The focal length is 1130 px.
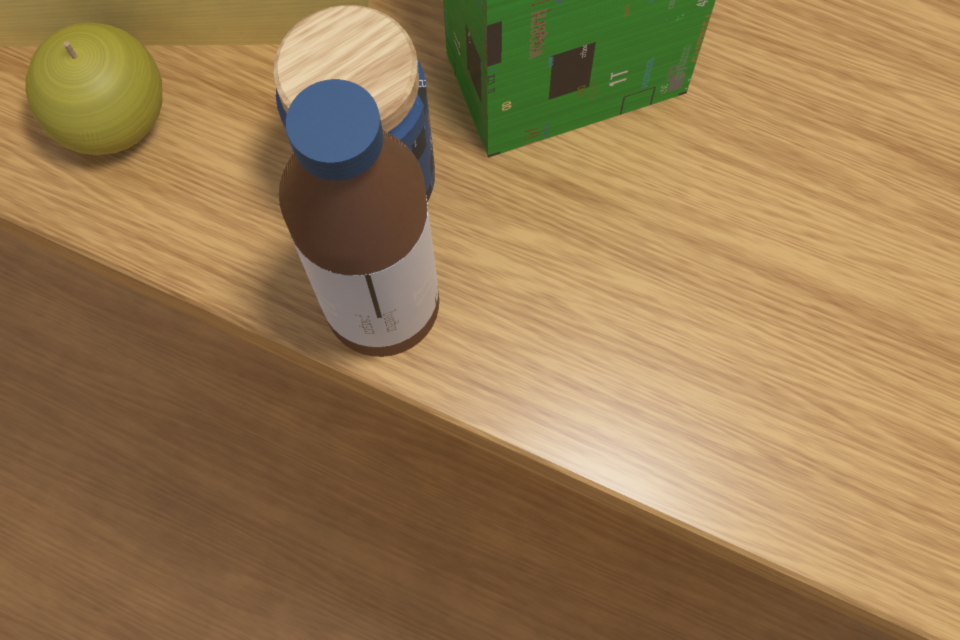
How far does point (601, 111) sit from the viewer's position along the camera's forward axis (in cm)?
54.0

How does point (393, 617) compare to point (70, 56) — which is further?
point (393, 617)

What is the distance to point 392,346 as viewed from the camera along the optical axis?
19.71 inches

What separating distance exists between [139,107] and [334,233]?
0.173 metres

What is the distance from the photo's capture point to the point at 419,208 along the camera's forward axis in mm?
406

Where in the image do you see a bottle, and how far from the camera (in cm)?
(359, 220), 38.8 cm

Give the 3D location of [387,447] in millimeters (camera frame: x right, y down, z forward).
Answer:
(-109, 150, 1336)

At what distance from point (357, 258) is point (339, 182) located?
0.120ft

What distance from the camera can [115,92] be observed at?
0.504 m

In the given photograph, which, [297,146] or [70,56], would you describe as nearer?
[297,146]

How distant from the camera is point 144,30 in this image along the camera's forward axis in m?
0.555

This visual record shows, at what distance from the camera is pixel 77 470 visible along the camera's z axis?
4.368 ft

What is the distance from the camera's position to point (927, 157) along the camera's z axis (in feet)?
1.779

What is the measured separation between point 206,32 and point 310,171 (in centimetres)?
22.5

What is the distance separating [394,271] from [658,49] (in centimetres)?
17.1

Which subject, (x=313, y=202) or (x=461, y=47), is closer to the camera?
(x=313, y=202)

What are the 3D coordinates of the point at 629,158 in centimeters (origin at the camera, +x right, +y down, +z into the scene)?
(7.2, -7.8, 54.4)

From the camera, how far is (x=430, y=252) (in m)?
0.453
